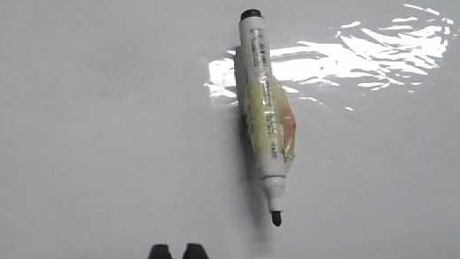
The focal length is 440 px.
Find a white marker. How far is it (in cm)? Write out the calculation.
Position in the image: (265, 119)
Endpoints: (242, 123), (292, 111)
Size in pixels = √((292 - 242)² + (123 - 111)²) = 51 px
Actual size ≈ 3.0 cm
Distance from the camera = focal length · actual size / size in pixels = 440 · 3.0 / 51 = 25.9 cm
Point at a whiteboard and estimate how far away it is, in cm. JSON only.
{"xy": [25, 133], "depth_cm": 27.2}
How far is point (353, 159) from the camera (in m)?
0.259
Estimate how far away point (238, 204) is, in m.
0.254
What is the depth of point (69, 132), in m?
0.272
